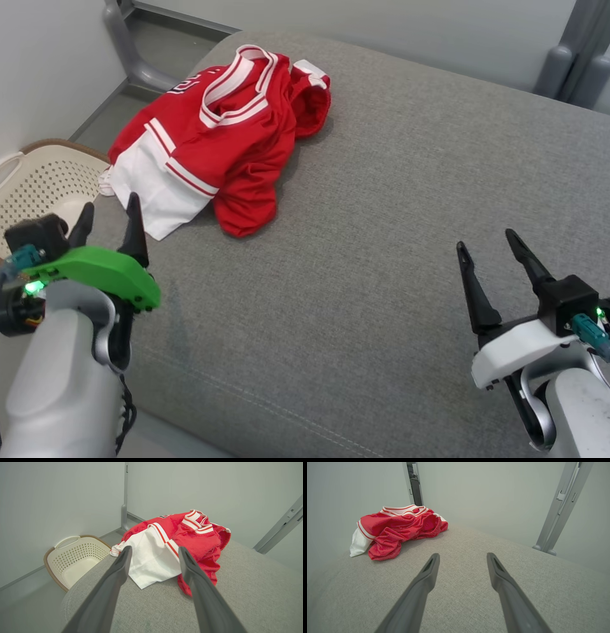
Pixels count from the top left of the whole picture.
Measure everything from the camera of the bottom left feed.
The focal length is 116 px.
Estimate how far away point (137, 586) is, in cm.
22.9
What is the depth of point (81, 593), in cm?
21.3
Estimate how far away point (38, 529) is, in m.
0.417
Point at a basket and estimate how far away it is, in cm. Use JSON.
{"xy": [75, 557], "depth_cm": 62.1}
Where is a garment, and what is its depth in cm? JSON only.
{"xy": [194, 537], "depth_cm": 21.0}
